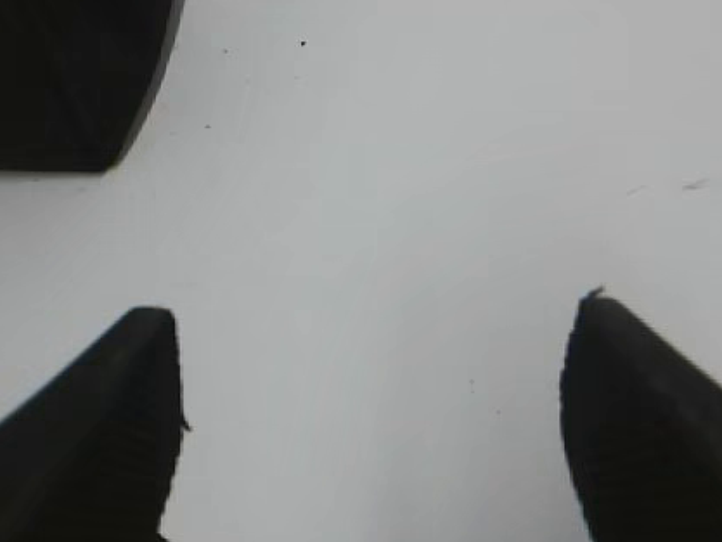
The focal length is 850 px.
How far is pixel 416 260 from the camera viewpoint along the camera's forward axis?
0.376 metres

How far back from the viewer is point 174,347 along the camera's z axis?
0.120 m

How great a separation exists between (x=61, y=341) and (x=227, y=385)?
78 millimetres

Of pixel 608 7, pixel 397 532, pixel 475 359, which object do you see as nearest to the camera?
pixel 397 532

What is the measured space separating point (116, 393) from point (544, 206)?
0.311m

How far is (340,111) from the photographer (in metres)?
0.423

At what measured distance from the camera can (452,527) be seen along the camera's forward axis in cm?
31.9

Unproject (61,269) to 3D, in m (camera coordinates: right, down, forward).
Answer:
(-0.135, -0.001, 0.391)

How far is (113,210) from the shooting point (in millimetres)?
405

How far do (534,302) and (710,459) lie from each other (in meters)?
0.283

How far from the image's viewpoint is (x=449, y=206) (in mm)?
388

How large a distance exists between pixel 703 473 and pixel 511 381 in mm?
268

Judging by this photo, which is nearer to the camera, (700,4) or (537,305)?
(537,305)

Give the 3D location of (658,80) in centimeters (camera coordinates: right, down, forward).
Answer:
(14.8, -9.5, 41.4)

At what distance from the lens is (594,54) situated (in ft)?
1.399

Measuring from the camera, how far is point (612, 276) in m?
0.363

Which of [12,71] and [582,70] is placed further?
[582,70]

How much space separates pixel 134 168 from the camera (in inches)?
16.41

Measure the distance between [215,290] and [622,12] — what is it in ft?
0.842

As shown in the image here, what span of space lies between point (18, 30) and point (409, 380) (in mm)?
213

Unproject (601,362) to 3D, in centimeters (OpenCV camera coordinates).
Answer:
(2.9, 1.1, 10.4)

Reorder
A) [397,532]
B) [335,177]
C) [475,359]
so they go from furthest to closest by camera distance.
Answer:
[335,177]
[475,359]
[397,532]
